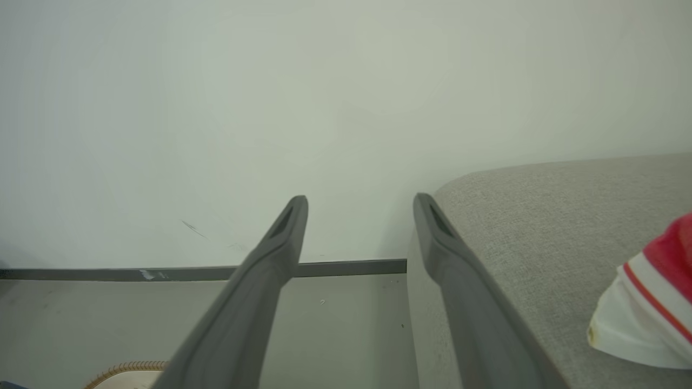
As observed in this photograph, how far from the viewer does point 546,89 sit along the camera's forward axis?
379mm

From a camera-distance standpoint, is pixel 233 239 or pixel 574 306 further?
pixel 233 239

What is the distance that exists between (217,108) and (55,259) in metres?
0.732

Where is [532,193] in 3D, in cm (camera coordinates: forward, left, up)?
(27.1, -19.1, -0.1)

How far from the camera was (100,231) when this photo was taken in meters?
0.620

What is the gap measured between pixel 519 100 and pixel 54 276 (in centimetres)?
121.9

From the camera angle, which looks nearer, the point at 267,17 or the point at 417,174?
the point at 267,17

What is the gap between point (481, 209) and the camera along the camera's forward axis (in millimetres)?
274

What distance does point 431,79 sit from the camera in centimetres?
38.3

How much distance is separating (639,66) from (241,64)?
0.560 metres

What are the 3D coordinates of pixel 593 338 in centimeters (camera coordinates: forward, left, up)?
(14.1, -13.7, -8.1)

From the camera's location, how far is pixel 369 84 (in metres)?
0.394

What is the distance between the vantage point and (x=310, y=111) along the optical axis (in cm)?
42.3

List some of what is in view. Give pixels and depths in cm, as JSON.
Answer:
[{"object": "dark skirting strip", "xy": [346, 267], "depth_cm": 63.6}, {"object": "pale wall", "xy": [324, 81], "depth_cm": 39.5}]

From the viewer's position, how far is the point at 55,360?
539 millimetres

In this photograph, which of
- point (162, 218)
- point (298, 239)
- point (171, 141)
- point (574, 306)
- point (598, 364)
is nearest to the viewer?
point (298, 239)

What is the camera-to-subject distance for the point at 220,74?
1.309 ft

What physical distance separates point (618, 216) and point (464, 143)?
0.799 ft
